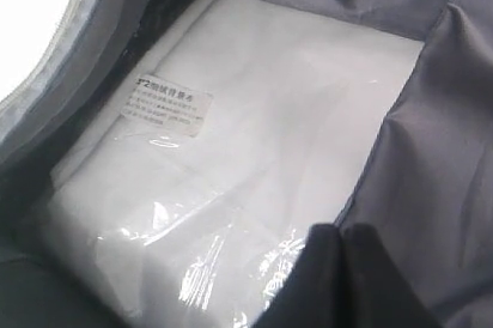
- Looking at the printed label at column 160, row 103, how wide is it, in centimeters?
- 2.9 centimeters
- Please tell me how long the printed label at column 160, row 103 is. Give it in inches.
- 1.9 inches
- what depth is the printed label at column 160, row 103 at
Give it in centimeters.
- 36.8 centimeters
